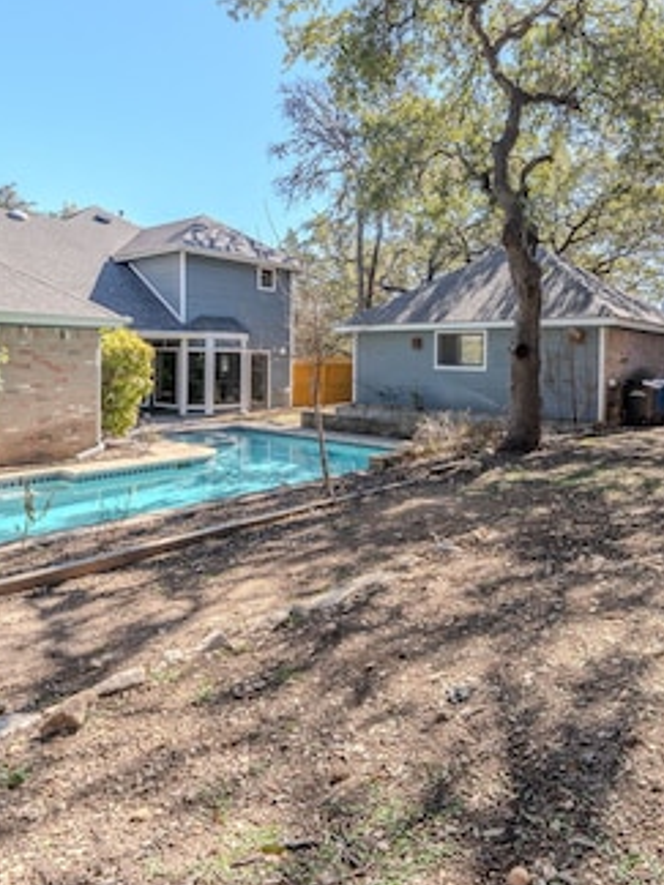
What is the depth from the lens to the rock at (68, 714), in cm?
290.5
